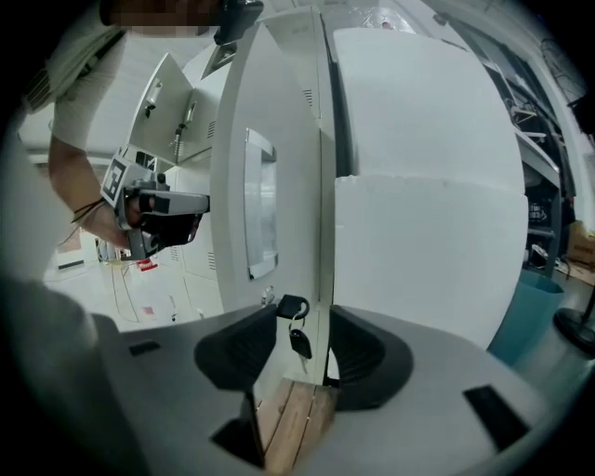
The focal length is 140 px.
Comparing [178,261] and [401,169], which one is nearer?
[401,169]

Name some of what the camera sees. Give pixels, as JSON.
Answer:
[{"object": "black key", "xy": [296, 326]}]

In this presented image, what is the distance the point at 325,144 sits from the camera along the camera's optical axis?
279 mm

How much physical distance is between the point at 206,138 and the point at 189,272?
518 mm

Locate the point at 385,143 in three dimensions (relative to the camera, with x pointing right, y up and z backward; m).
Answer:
(0.148, 0.168, -0.204)

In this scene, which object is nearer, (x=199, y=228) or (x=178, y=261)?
(x=199, y=228)

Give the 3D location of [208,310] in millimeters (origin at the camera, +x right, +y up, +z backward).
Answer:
(-390, -304, -478)

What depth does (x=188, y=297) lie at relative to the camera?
0.51 meters

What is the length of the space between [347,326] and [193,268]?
602 mm

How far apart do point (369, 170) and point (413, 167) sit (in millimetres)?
83

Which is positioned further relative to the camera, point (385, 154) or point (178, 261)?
point (178, 261)

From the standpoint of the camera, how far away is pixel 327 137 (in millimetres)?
275

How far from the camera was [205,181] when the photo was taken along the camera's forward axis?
15.22 inches

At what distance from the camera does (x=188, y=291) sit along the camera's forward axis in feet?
1.64

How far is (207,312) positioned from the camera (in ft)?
1.59

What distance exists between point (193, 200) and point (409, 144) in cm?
35.9

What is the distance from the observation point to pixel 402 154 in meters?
0.20

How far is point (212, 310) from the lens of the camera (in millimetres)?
472
